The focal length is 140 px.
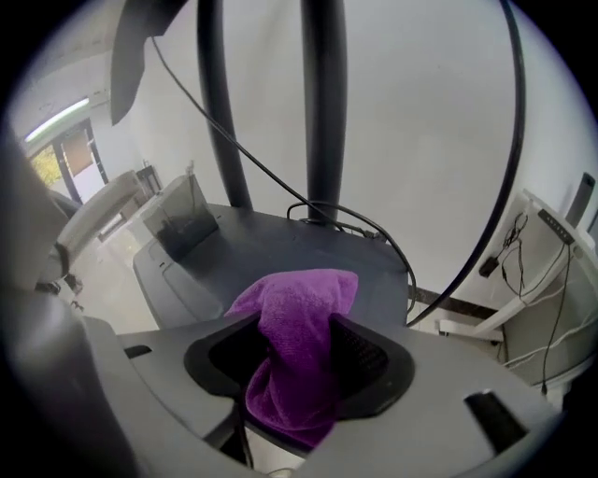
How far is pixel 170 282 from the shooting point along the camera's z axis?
156 millimetres

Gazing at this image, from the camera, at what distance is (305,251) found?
17.7cm

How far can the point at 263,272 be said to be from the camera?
0.160 metres

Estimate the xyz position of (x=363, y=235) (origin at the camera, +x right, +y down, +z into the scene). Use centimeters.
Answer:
(9.1, -0.6, 19.1)

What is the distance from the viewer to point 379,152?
0.384m

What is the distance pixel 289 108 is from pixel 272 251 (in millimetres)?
549

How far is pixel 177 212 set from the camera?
16.8 centimetres

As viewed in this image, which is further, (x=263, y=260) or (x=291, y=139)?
(x=291, y=139)

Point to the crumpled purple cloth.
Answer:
(302, 297)

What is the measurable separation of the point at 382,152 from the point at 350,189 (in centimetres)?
17.4

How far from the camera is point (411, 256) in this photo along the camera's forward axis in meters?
0.541

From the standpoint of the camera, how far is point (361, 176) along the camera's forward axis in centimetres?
46.4

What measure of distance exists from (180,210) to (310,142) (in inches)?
8.11

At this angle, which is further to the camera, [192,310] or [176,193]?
[176,193]

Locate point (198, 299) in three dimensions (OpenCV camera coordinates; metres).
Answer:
(-0.120, 0.070, 0.139)

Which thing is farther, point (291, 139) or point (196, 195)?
point (291, 139)

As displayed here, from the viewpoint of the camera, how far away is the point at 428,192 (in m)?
0.369

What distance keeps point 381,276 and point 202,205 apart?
0.273 metres
